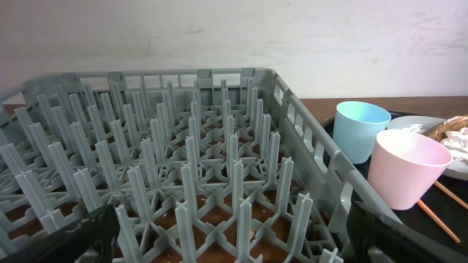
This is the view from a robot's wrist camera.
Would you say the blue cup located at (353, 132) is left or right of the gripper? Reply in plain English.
The blue cup located at (353, 132) is positioned to the gripper's right.
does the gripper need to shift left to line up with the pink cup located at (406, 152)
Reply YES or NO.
NO
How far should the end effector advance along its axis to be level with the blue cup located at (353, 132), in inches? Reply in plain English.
Ignoring sideways offset, the blue cup located at (353, 132) is ahead of the fingertips along the approach axis by 10 in.
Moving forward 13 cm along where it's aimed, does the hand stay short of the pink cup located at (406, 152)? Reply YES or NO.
YES
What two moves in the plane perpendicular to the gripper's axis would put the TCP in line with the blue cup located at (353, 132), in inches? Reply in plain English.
The alignment correction needed for the blue cup located at (353, 132) in the tool frame is 7 in to the right and 3 in down.
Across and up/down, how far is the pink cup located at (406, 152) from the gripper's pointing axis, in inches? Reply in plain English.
To center the pink cup located at (406, 152) on the tool axis, the gripper moves 9 in to the right and 4 in down.
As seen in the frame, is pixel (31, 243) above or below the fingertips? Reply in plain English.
Pixel (31, 243) appears below the fingertips in the frame.
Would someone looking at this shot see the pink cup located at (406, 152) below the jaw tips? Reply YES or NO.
NO.
